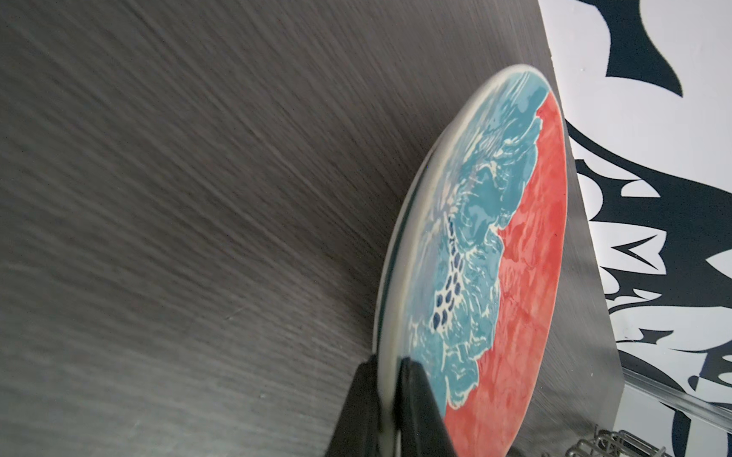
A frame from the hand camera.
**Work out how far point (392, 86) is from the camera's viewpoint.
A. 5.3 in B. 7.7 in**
A

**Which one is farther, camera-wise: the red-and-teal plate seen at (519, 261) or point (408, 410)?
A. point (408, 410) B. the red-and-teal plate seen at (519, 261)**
B

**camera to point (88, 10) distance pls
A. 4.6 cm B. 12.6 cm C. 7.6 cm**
C

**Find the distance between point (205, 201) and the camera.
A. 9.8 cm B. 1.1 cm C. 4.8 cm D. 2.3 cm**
A

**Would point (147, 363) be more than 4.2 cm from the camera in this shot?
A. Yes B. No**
A

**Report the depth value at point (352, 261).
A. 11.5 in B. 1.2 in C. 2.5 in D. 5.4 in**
D

